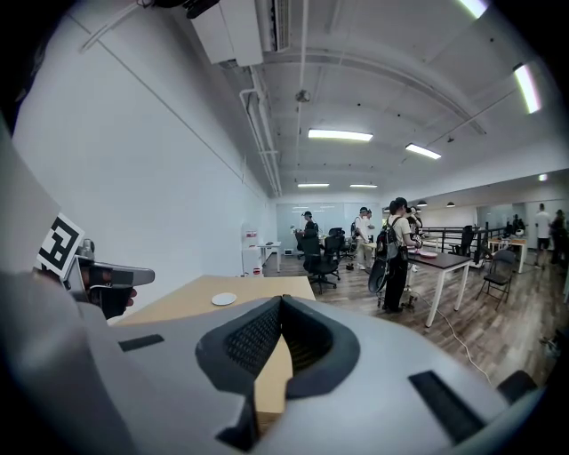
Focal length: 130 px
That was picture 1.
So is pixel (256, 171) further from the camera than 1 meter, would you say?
Yep.
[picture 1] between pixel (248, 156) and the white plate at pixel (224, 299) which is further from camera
Pixel (248, 156).
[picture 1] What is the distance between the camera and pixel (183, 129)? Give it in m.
0.80 meters.
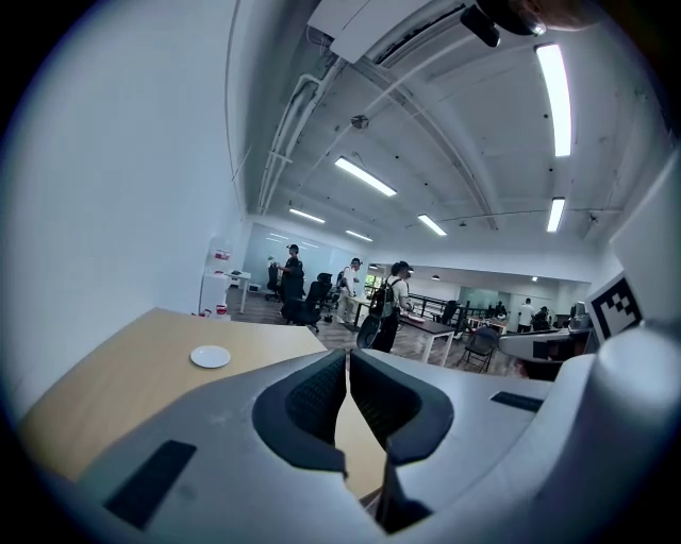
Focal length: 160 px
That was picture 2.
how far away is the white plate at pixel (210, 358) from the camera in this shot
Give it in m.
0.44 meters.
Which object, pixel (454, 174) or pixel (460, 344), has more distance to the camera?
Pixel (460, 344).
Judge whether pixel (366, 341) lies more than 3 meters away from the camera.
Nope.
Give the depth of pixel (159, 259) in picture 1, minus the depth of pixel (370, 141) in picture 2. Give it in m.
-1.65 meters.
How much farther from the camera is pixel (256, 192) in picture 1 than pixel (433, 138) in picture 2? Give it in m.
1.58 meters.
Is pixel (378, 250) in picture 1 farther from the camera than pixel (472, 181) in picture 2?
Nope.
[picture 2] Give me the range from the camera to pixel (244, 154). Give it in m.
1.70 meters.
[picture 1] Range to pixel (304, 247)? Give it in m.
2.50 meters.
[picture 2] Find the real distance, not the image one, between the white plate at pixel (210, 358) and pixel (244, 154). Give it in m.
2.43 meters.
